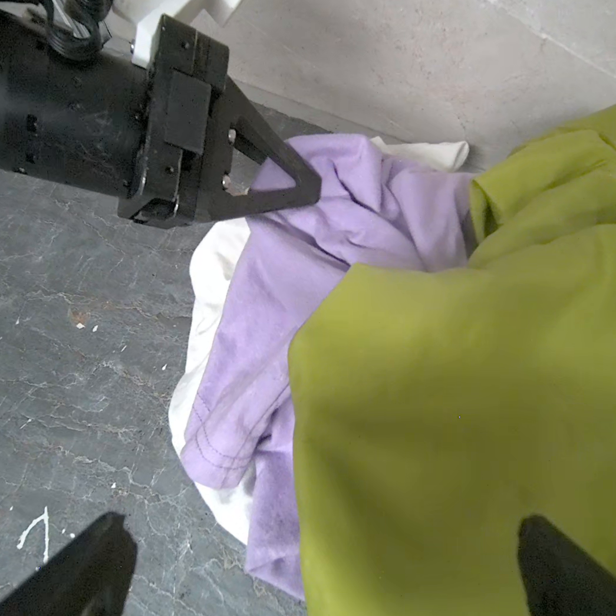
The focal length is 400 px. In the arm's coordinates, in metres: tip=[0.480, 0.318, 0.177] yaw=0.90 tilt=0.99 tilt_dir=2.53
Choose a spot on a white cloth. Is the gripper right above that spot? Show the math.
White cloth: pixel (216, 254)
Spot straight below the gripper: (334, 537)
Offset right in the picture ≈ -0.086 m
Offset up in the picture ≈ 0.172 m
Picture right, in the arm's axes = (cos(yaw), sin(yaw)) = (cos(0.90), sin(0.90)) = (0.622, 0.783)
Picture up, in the arm's axes = (-sin(yaw), cos(yaw)) = (-0.783, 0.622)
Move = offset right × picture right + offset up × picture up = -0.086 × (0.622, 0.783) + 0.172 × (-0.783, 0.622) = (-0.188, 0.040) m
Target = tip + move = (0.480, 0.318) + (-0.188, 0.040) = (0.292, 0.358) m
Length of the move = √((-0.188)² + 0.040²) = 0.192 m
Lined up (within 0.02 m)? 0.192 ≥ 0.02, so no
